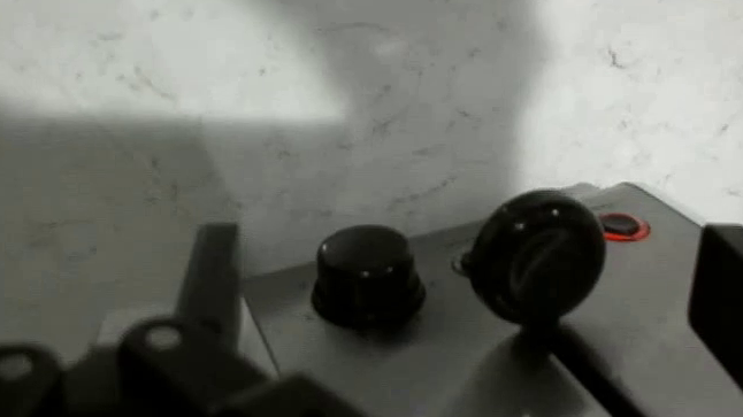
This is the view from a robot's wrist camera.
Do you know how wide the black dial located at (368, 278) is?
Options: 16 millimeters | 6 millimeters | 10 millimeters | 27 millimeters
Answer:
27 millimeters
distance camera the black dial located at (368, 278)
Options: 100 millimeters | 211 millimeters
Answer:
211 millimeters
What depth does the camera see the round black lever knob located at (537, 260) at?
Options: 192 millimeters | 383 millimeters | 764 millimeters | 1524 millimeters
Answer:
192 millimeters
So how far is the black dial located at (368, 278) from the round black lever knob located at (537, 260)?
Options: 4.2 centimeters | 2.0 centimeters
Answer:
4.2 centimeters
